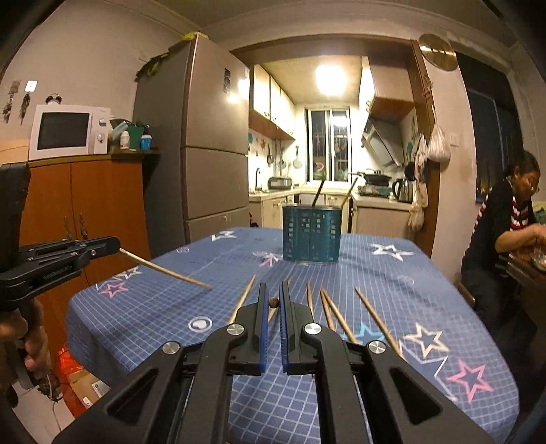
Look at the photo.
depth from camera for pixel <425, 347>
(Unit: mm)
Estimated at 192 mm.

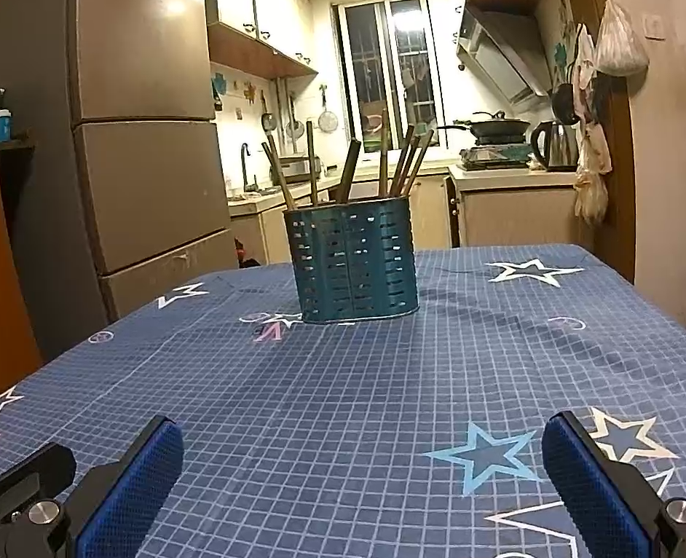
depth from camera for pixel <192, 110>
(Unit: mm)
Estimated at 1198 mm.

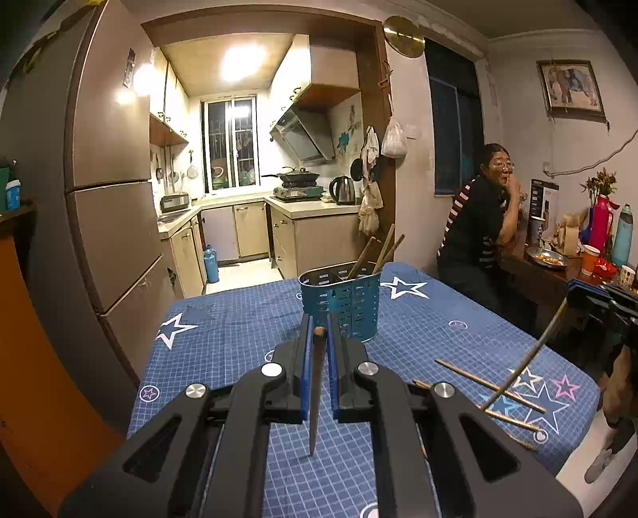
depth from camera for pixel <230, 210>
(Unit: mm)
Estimated at 2704 mm.

